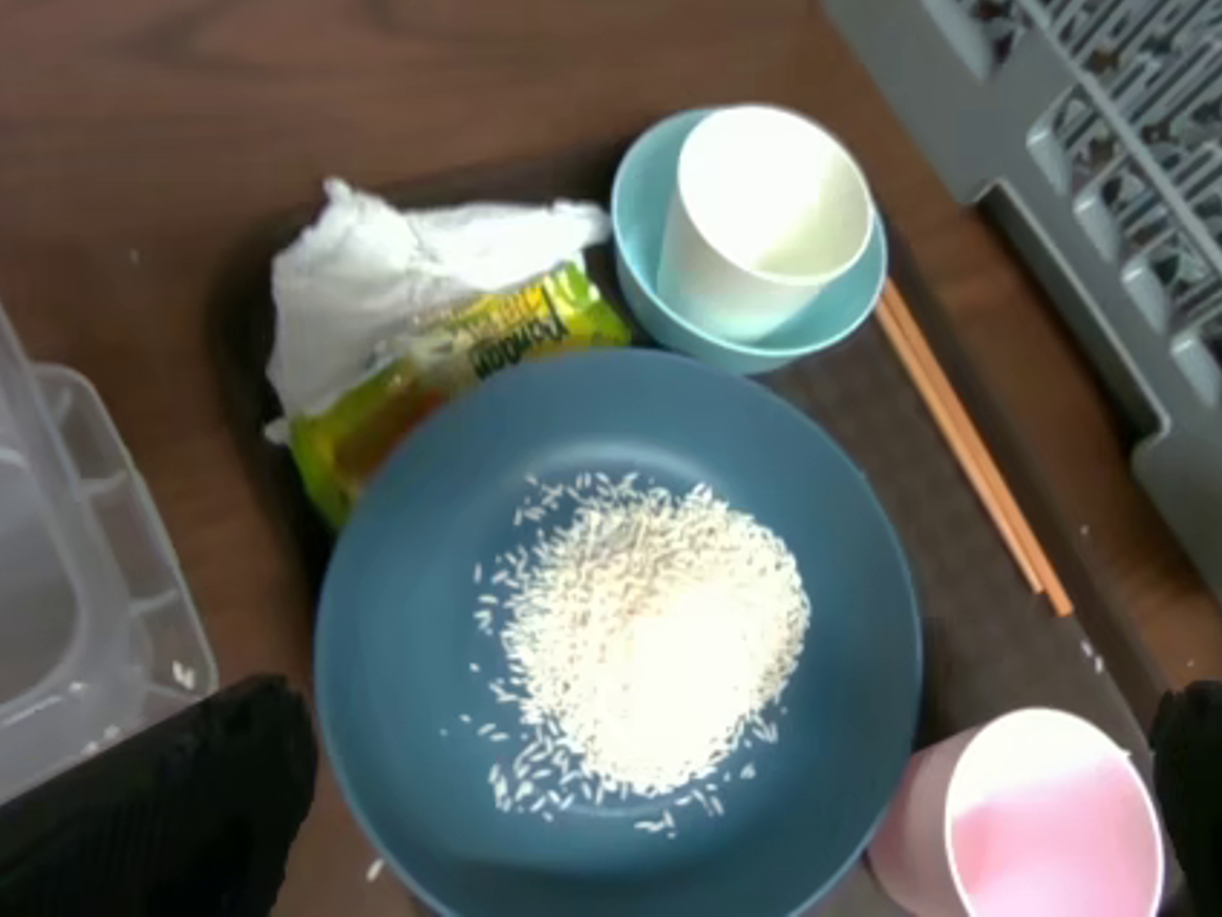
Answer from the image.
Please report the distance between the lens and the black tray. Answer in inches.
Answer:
approximately 15.7 inches
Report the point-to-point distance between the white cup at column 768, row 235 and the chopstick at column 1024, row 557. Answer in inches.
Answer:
approximately 7.3 inches
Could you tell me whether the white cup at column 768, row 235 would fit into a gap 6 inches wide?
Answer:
yep
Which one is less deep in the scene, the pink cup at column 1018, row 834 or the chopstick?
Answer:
the pink cup
